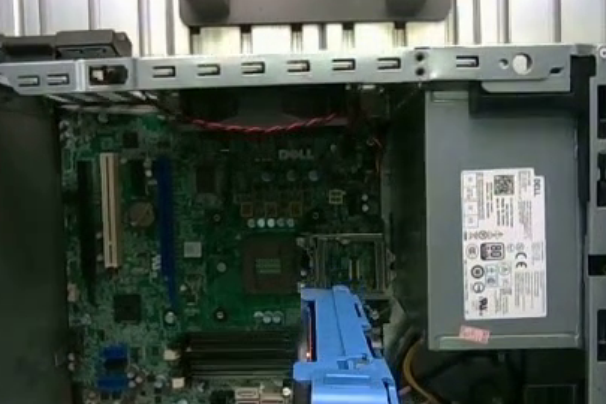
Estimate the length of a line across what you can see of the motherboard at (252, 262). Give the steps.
Physical span: about 24.5 cm
Opposite edges: (68, 265), (387, 261)
Apparent span = sqrt((387 - 68)^2 + (265 - 261)^2) = 319 px
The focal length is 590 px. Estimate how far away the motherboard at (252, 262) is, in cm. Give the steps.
Depth = focal length * physical span / apparent span = 590 * 24.5 / 319 = 45.3 cm
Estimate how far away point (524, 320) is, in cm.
30.7
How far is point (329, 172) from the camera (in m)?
0.447
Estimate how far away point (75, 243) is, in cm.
45.7
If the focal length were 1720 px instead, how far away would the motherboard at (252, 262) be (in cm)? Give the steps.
Depth = focal length * physical span / apparent span = 1720 * 24.5 / 319 = 132.1 cm
